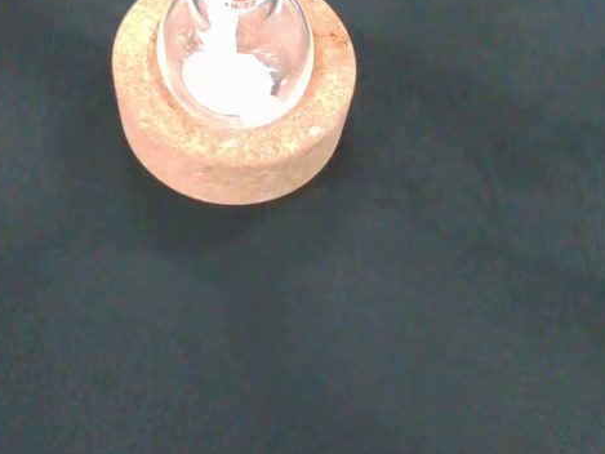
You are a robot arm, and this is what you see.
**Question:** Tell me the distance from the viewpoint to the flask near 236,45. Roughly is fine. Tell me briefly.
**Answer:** Roughly 23 centimeters from the viewpoint.

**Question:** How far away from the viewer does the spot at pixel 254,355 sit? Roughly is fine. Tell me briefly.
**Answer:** 25 centimeters from the camera.

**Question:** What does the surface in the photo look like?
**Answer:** It is a plain, dark grey surface.

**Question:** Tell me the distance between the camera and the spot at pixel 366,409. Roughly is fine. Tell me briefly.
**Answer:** 24 centimeters from the camera.

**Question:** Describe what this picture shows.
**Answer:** A clear glass flask with white material visible in it sits in a round cork ring on a dark surface, with its top cut off by the edge of the picture.

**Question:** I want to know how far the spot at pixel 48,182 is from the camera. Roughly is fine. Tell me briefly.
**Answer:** The camera is 26 centimeters from the spot at pixel 48,182.

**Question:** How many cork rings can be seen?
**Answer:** There is one cork ring.

